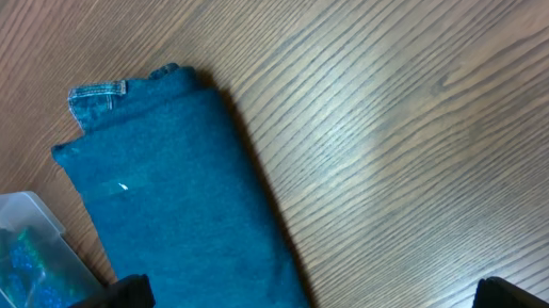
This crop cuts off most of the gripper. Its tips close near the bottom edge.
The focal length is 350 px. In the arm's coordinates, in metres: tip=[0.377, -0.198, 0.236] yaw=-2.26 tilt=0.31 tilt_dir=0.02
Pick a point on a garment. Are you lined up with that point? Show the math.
Garment: pixel (156, 163)
Where the gripper would land: (366, 156)
Error right in the picture ≈ -0.183 m
Error up in the picture ≈ -0.004 m
Picture right, in the arm's axes = (cos(yaw), sin(yaw)) = (cos(-2.26), sin(-2.26)) = (-0.636, -0.772)
Picture up, in the arm's axes = (-sin(yaw), cos(yaw)) = (0.772, -0.636)
Move = error right × picture right + error up × picture up = -0.183 × (-0.636, -0.772) + (-0.004) × (0.772, -0.636) = (0.113, 0.144) m
Target = tip + move = (0.377, -0.198) + (0.113, 0.144) = (0.490, -0.054) m
Distance to move = √(0.113² + 0.144²) = 0.183 m
Lined up (within 0.02 m)? 0.183 ≥ 0.02, so no
